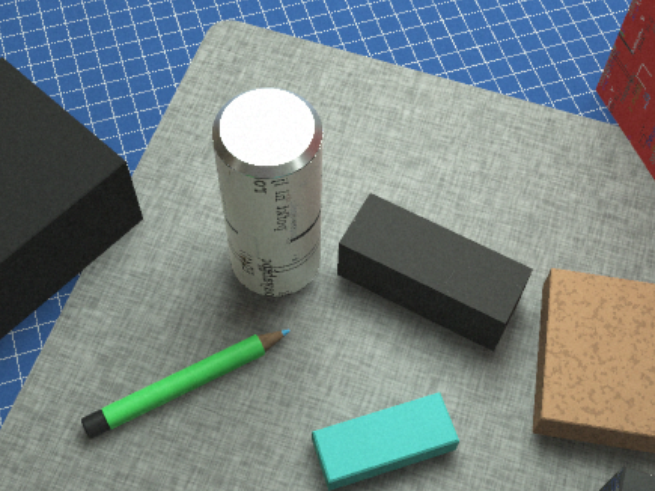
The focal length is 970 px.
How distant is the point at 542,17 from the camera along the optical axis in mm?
679

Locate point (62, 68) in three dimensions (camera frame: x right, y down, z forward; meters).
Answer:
(-0.175, -0.117, 0.650)

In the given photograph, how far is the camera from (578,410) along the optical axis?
0.512 m

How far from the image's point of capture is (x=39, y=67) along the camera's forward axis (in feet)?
2.135

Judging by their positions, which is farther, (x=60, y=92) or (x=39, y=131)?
(x=60, y=92)

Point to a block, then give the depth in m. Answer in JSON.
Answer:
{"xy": [431, 270], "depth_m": 0.537}

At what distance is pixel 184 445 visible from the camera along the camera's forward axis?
526mm

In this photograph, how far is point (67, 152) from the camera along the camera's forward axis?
1.774 ft

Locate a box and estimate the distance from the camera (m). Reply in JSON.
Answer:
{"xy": [606, 362], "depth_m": 0.525}

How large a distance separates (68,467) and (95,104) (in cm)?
24.1

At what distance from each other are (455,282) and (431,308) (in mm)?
26

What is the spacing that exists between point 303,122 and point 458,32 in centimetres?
24.5

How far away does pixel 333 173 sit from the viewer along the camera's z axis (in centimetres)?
61.2

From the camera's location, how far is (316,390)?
21.34 inches

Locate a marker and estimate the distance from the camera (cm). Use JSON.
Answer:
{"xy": [179, 383], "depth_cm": 53.0}

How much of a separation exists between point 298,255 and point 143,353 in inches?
4.19

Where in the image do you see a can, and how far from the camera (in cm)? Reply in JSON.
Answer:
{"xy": [270, 189], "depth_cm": 46.4}

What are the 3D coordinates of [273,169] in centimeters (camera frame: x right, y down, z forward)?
(-2.5, -3.5, 45.4)

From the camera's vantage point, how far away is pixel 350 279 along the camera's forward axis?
57.4 cm
